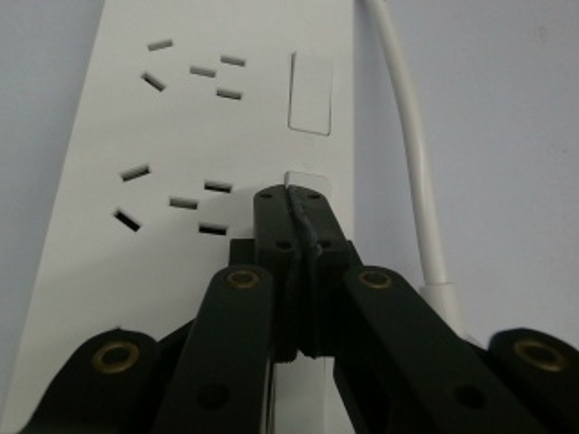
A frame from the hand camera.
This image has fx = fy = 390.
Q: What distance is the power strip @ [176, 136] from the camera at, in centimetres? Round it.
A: approximately 11 cm
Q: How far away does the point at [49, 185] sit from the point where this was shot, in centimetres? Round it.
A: approximately 12 cm
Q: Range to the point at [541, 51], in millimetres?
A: approximately 206 mm
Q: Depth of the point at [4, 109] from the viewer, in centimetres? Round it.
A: approximately 12 cm
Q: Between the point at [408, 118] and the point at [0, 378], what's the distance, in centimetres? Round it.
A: approximately 15 cm
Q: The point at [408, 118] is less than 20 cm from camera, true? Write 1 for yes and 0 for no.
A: 1
